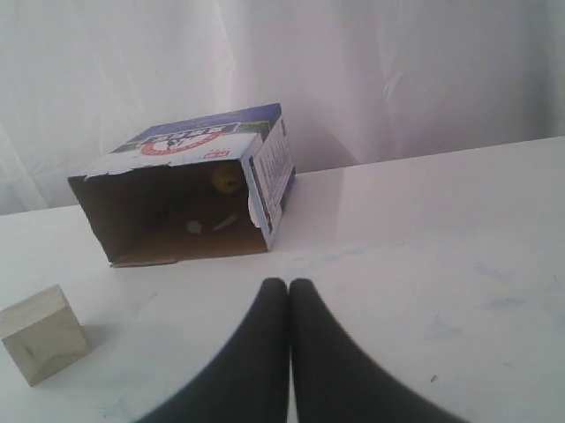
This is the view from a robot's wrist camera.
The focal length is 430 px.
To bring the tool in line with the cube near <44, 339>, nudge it left.
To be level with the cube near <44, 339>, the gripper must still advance 26 cm.
